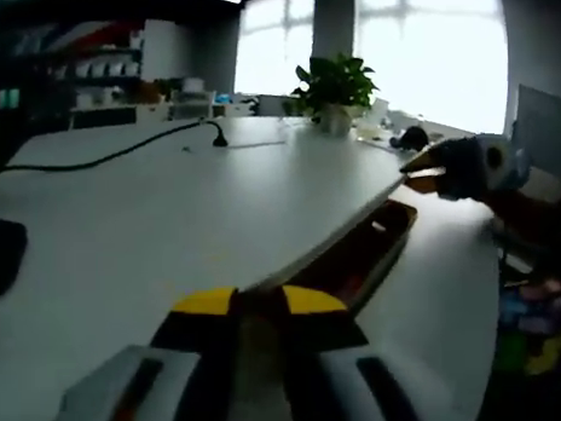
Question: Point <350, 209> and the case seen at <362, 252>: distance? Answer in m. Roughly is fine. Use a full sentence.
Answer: The direct distance between point <350, 209> and the case seen at <362, 252> works out to 0.11m.

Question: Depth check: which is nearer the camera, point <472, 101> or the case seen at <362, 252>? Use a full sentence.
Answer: In the comparison between point <472, 101> and the case seen at <362, 252>, the closer to the camera is the case seen at <362, 252>.

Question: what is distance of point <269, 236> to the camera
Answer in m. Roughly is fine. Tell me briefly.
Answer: Looking through the camera, point <269, 236> is about 0.24m away.

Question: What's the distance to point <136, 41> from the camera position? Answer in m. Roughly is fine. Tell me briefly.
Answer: In camera coordinates, point <136, 41> has a depth of 3.24m.

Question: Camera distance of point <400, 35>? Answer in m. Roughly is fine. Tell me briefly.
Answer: From the lens, point <400, 35> is about 1.87m away.

